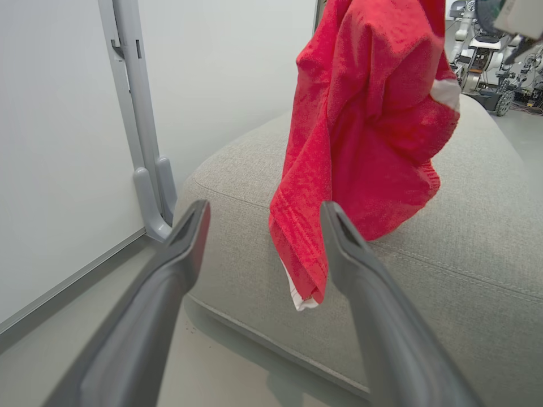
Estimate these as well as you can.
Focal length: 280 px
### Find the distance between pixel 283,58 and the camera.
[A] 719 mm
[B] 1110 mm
[B] 1110 mm

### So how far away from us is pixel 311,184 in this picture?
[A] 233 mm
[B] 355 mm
[A] 233 mm

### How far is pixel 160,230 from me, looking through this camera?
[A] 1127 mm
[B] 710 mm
[B] 710 mm

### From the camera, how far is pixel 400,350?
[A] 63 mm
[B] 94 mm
[A] 63 mm

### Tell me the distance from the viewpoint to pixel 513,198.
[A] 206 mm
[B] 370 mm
[B] 370 mm

